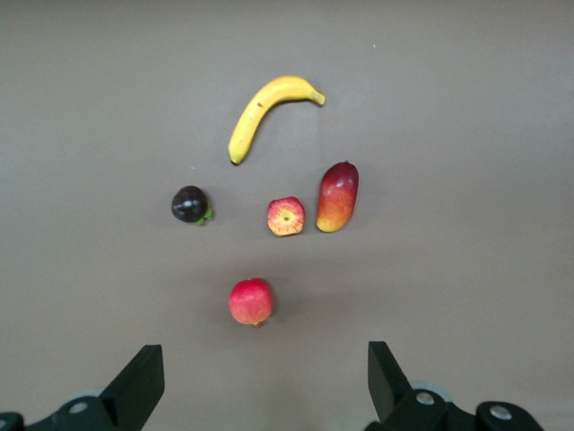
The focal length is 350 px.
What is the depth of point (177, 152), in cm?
60.8
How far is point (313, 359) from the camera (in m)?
0.661
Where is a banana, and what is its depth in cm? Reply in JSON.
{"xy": [290, 87], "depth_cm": 56.4}
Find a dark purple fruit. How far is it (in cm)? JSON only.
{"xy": [190, 204], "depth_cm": 56.8}
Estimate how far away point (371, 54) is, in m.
0.589
